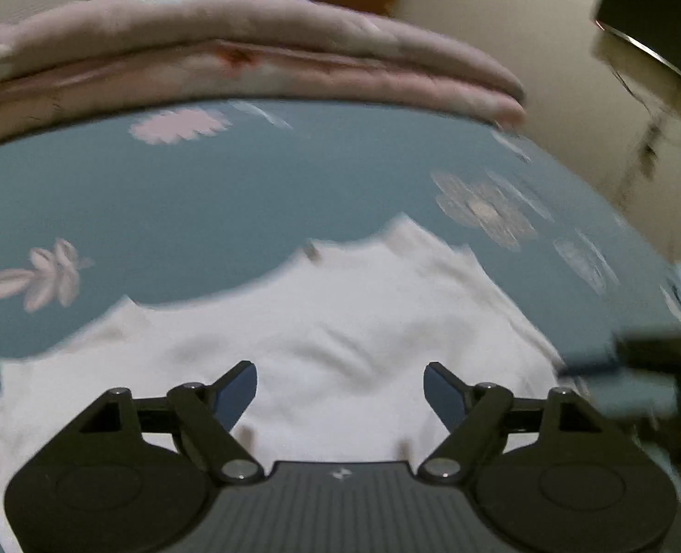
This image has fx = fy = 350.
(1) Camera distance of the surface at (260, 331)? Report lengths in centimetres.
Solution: 21.7 cm, roughly.
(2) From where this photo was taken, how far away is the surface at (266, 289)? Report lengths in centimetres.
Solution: 24.7 cm, roughly.
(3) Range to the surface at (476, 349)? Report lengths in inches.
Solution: 9.6 in, roughly.
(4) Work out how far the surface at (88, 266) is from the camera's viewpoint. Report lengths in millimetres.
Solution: 227 mm or so.
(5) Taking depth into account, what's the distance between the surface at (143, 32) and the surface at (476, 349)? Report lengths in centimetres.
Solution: Looks like 60.3 cm.
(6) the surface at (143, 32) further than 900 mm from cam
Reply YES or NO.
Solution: NO
